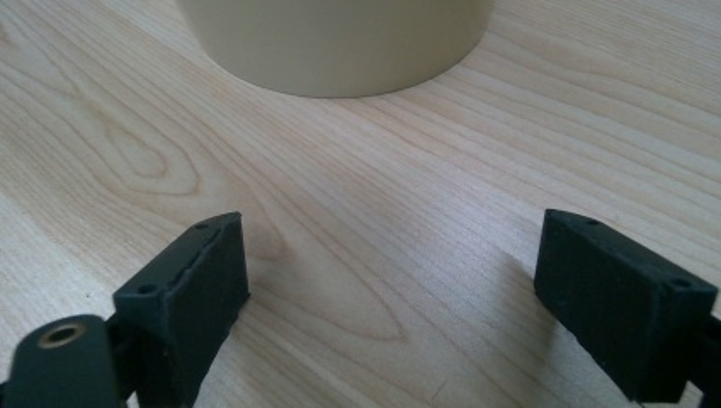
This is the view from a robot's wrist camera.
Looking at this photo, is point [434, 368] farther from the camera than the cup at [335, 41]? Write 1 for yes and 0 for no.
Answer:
0
